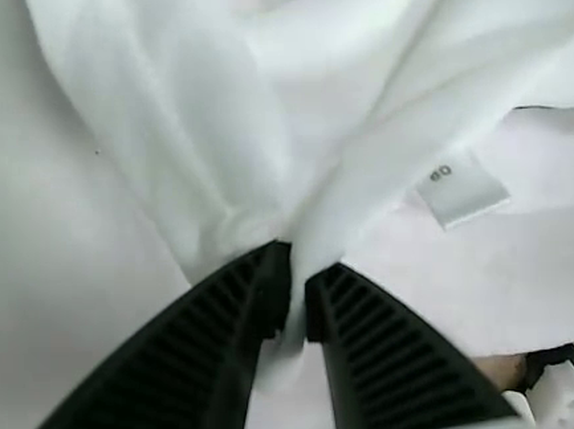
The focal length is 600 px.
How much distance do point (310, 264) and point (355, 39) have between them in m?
0.060

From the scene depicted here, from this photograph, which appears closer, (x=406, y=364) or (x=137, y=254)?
(x=406, y=364)

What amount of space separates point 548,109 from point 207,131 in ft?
0.317

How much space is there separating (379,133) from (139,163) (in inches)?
2.48

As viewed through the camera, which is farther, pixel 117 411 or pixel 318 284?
pixel 318 284

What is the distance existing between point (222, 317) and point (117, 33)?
0.080 meters

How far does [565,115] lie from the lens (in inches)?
6.64

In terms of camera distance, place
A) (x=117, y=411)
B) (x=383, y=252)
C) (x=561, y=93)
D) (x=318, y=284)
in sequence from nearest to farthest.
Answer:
(x=117, y=411)
(x=318, y=284)
(x=561, y=93)
(x=383, y=252)

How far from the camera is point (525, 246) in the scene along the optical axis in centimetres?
20.1

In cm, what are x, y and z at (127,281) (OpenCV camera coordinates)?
(-5.4, 2.3, 21.0)

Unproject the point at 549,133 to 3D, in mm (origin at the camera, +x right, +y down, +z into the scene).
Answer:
(78, -24, 172)

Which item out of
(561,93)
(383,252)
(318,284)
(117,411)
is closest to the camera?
(117,411)

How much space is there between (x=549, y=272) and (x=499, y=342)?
1.39 inches

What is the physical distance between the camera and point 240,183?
0.502ft

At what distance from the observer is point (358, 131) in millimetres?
156

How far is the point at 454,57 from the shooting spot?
0.493 ft

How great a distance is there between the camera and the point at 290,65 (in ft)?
0.504

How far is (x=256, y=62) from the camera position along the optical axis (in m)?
0.152

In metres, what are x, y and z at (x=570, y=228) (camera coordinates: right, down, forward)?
(0.096, 0.005, 0.198)

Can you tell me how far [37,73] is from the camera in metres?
0.169

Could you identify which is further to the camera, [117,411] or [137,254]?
[137,254]

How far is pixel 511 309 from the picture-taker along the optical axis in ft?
0.709

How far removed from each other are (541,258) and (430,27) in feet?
0.323
